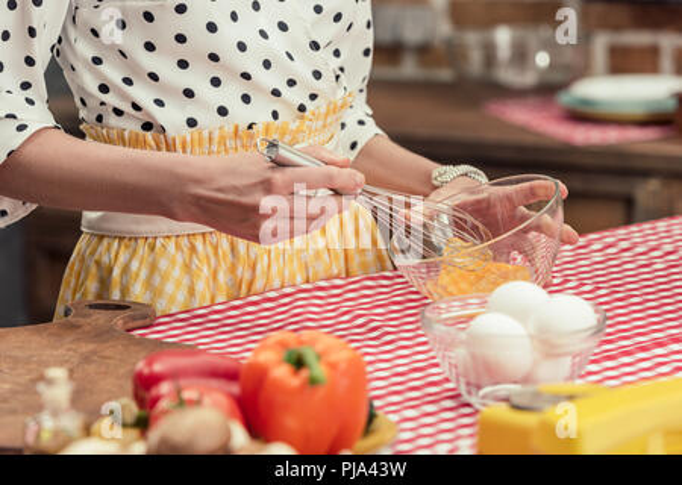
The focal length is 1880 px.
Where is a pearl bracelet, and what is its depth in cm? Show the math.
Position in the image: (455, 173)
Edges: (431, 176), (484, 173)
Size in the image = √((484 − 431)² + (176 − 173)²) = 53 px
True size ≈ 5.6 cm
Depth = focal length × true size / size in the image = 1880 × 5.6 / 53 = 198.6 cm
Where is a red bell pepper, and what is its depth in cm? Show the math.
Position in the image: (182, 370)
Edges: (132, 378), (240, 364)
Size in the image = √((240 − 132)² + (378 − 364)²) = 109 px
True size ≈ 7.9 cm
Depth = focal length × true size / size in the image = 1880 × 7.9 / 109 = 136.3 cm
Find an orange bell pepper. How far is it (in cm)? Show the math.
Position in the image: (305, 391)
Edges: (247, 359), (364, 425)
Size in the image = √((364 − 247)² + (425 − 359)²) = 134 px
True size ≈ 9.5 cm
Depth = focal length × true size / size in the image = 1880 × 9.5 / 134 = 133.3 cm
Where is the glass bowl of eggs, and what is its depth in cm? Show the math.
Position in the image: (511, 338)
Edges: (431, 346), (603, 331)
Size in the image = √((603 − 431)² + (346 − 331)²) = 173 px
True size ≈ 13.2 cm
Depth = focal length × true size / size in the image = 1880 × 13.2 / 173 = 143.4 cm
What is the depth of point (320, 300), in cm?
177.5
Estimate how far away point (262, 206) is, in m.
1.642
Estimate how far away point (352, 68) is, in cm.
212.6
